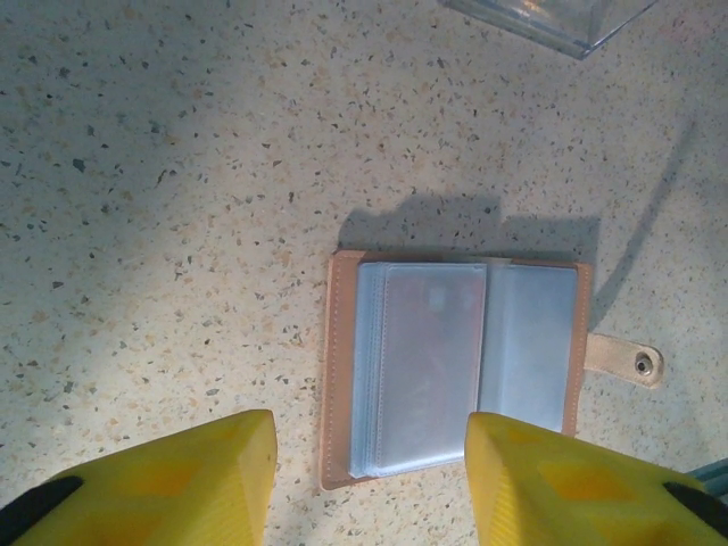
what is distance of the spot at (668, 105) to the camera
29.0cm
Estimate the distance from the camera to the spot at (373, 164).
19.4cm
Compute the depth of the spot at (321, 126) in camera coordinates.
18.1cm
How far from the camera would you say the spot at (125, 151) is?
15.0cm
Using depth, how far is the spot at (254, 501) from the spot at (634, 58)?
31.7cm
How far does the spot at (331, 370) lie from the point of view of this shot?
18.7cm
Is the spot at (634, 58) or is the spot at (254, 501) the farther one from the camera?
the spot at (634, 58)
